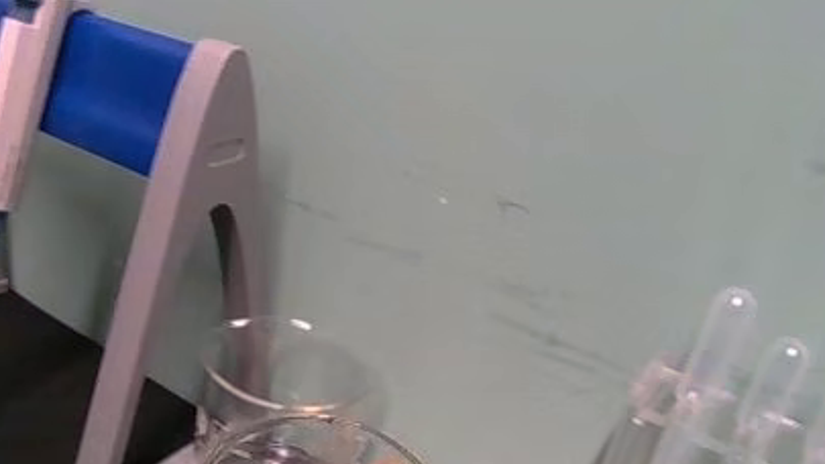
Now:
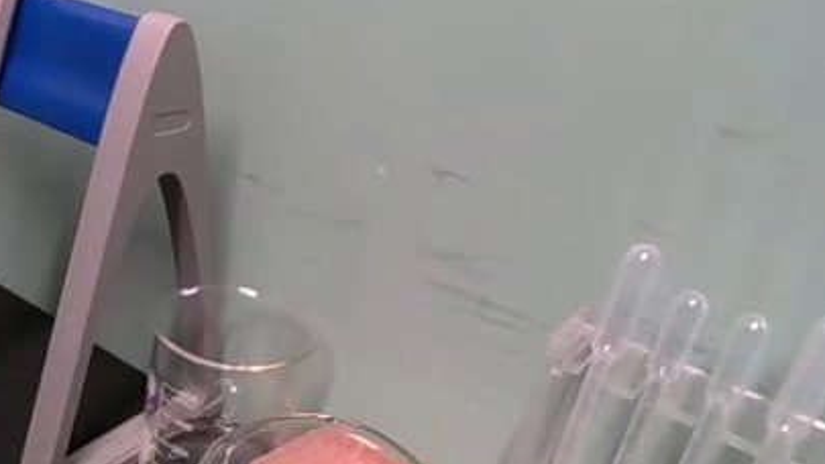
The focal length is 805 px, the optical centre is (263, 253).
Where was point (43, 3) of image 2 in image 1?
[93, 28]
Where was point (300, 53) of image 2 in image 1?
[358, 78]
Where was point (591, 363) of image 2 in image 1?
[676, 412]
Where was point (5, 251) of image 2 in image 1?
[44, 272]
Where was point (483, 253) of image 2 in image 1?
[554, 290]
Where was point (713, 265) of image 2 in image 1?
[812, 311]
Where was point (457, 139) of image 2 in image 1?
[527, 170]
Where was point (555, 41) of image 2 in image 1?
[637, 70]
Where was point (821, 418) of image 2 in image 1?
out of view
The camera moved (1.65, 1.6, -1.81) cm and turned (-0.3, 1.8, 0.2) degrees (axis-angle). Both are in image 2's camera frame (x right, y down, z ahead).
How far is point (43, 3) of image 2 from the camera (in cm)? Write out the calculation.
Same point in image 1: (93, 28)
Lens distortion: small
Corrected for the turn = (93, 28) rotated by (0.3, -1.8, -0.2) degrees = (65, 22)
Shift in x = 65 - 43 = 22 px
Pixels from centre = 65 - 263 = -198 px
Depth = (focal length * move right - pixels from centre * move ahead) / shift = (805 * 1.65 - (-198) * (-1.81)) / 22 = (1328.25 - 358.38) / 22 = 969.87 / 22 = 44.1 cm
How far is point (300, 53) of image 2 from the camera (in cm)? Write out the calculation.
Same point in image 1: (358, 78)
Lens distortion: small
Corrected for the turn = (358, 78) rotated by (0.3, -1.8, -0.2) degrees = (332, 74)
Shift in x = 332 - 300 = 32 px
Pixels from centre = 332 - 263 = 69 px
Depth = (focal length * move right - pixels from centre * move ahead) / shift = (805 * 1.65 - 69 * (-1.81)) / 32 = (1328.25 - (-124.89)) / 32 = 1453.14 / 32 = 45.4 cm
